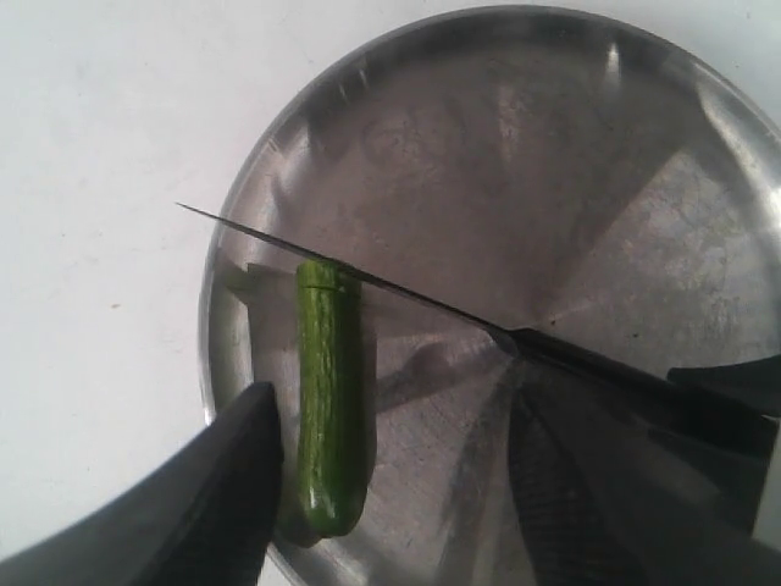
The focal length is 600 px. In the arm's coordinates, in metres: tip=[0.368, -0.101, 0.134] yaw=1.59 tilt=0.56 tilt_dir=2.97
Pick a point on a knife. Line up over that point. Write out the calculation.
Knife: pixel (403, 292)
Going straight down, the gripper lands at: (357, 404)
Gap right in the image: about 0.018 m
Gap up in the image: about 0.045 m
Image right, in the arm's axes = (cos(yaw), sin(yaw)) = (cos(1.59), sin(1.59)) = (-0.019, 1.000)
Image up, in the arm's axes = (-sin(yaw), cos(yaw)) = (-1.000, -0.019)
Move = gap right * image right + gap up * image up = 0.018 * (-0.019, 1.000) + 0.045 * (-1.000, -0.019) = (-0.045, 0.017) m
New position = tip + move = (0.368, -0.101) + (-0.045, 0.017) = (0.323, -0.084) m
Length of the move = sqrt((-0.045)^2 + 0.017^2) = 0.048 m
Lined up already (within 0.02 m)? 0.048 >= 0.02, so no
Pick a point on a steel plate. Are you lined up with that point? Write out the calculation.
Steel plate: pixel (549, 171)
Going straight down, the gripper lands at: (357, 404)
Gap right in the image: about 0.082 m
Gap up in the image: about 0.099 m
Image right, in the arm's axes = (cos(yaw), sin(yaw)) = (cos(1.59), sin(1.59)) = (-0.019, 1.000)
Image up, in the arm's axes = (-sin(yaw), cos(yaw)) = (-1.000, -0.019)
Move = gap right * image right + gap up * image up = 0.082 * (-0.019, 1.000) + 0.099 * (-1.000, -0.019) = (-0.101, 0.080) m
New position = tip + move = (0.368, -0.101) + (-0.101, 0.080) = (0.267, -0.021) m
Length of the move = sqrt((-0.101)^2 + 0.080^2) = 0.129 m
Lined up (within 0.02 m)? 0.129 >= 0.02, so no
